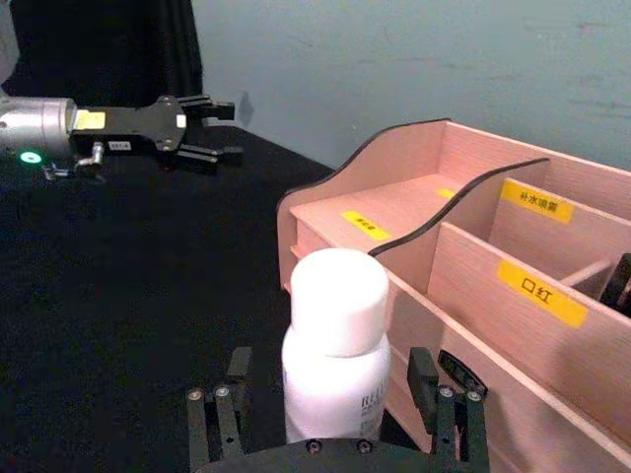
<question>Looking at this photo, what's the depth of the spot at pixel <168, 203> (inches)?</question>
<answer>20.8</answer>
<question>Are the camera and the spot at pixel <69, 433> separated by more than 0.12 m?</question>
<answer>yes</answer>
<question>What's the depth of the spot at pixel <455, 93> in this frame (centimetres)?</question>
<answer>43.8</answer>
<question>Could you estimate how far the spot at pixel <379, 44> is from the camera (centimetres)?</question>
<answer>50.1</answer>
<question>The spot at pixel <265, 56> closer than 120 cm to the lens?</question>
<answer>yes</answer>
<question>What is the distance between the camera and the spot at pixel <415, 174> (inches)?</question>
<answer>15.2</answer>
